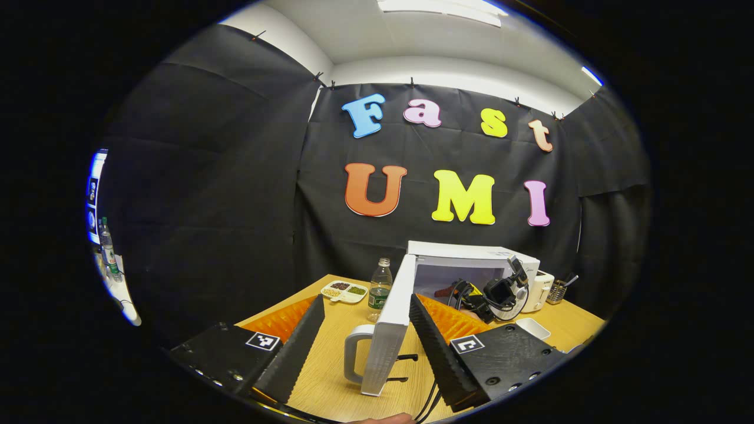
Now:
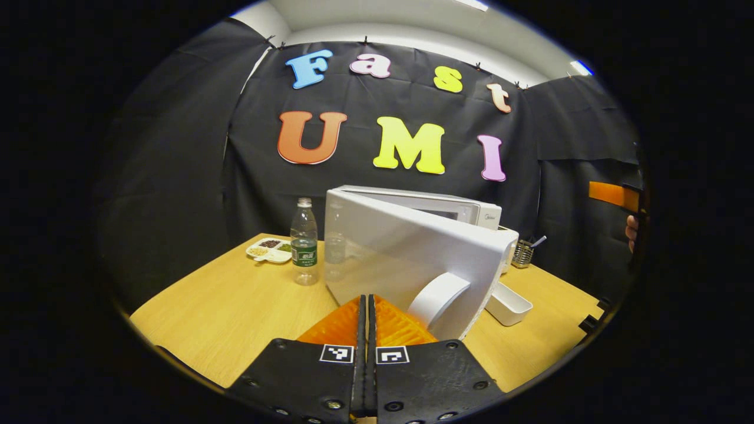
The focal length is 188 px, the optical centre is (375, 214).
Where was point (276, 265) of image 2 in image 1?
[348, 305]
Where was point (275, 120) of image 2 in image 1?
[340, 170]
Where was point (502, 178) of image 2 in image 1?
[546, 222]
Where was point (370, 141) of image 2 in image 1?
[428, 194]
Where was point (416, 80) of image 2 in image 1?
[465, 127]
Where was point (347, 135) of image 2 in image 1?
[408, 189]
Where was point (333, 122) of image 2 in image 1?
[394, 176]
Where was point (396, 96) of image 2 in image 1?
[449, 147]
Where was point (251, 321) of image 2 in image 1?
[334, 352]
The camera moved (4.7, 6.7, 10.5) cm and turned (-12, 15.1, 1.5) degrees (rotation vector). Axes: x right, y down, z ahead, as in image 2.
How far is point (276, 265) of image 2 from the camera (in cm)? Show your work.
Match in image 1: (348, 305)
Lens distortion: too large to triangulate
Estimated depth ≈ 43.4 cm
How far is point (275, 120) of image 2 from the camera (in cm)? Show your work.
Match in image 1: (340, 170)
Lens distortion: too large to triangulate
Estimated depth ≈ 66.4 cm
